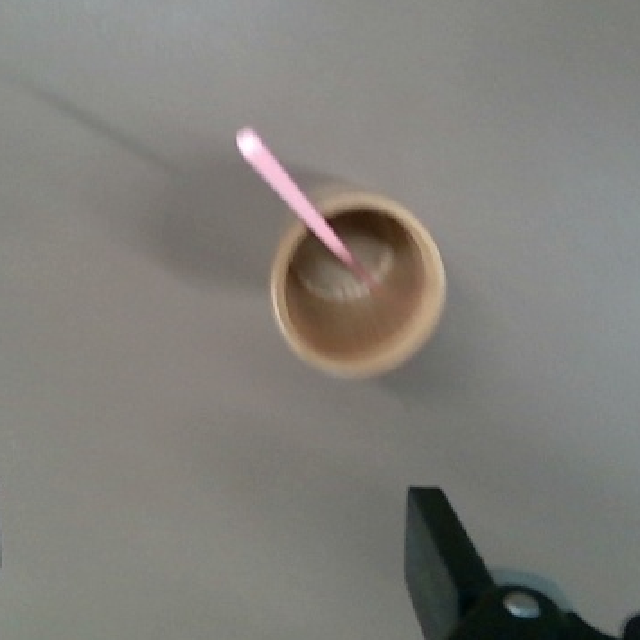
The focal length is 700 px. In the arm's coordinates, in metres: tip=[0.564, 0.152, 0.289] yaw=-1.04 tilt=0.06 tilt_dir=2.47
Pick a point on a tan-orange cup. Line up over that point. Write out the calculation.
Tan-orange cup: pixel (356, 283)
Going straight down, the gripper lands at: (258, 279)
Gap right in the picture ≈ 0.061 m
Gap up in the picture ≈ 0.000 m
Picture right, in the arm's axes = (cos(yaw), sin(yaw)) = (cos(-1.04), sin(-1.04)) = (0.506, -0.862)
Picture up, in the arm's axes = (-sin(yaw), cos(yaw)) = (0.862, 0.506)
Move = gap right × picture right + gap up × picture up = 0.061 × (0.506, -0.862) + 0.000 × (0.862, 0.506) = (0.031, -0.053) m
New position = tip + move = (0.564, 0.152) + (0.031, -0.053) = (0.595, 0.099) m
Length of the move = √(0.031² + (-0.053)²) = 0.061 m
Lined up already (within 0.02 m)? 0.061 ≥ 0.02, so no
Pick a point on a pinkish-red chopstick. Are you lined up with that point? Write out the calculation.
Pinkish-red chopstick: pixel (295, 195)
Going straight down, the gripper lands at: (258, 279)
Gap right in the picture ≈ 0.023 m
Gap up in the picture ≈ 0.062 m
Picture right, in the arm's axes = (cos(yaw), sin(yaw)) = (cos(-1.04), sin(-1.04)) = (0.506, -0.862)
Picture up, in the arm's axes = (-sin(yaw), cos(yaw)) = (0.862, 0.506)
Move = gap right × picture right + gap up × picture up = 0.023 × (0.506, -0.862) + 0.062 × (0.862, 0.506) = (0.065, 0.012) m
New position = tip + move = (0.564, 0.152) + (0.065, 0.012) = (0.629, 0.164) m
Length of the move = √(0.065² + 0.012²) = 0.066 m
Lined up (within 0.02 m)? 0.066 ≥ 0.02, so no
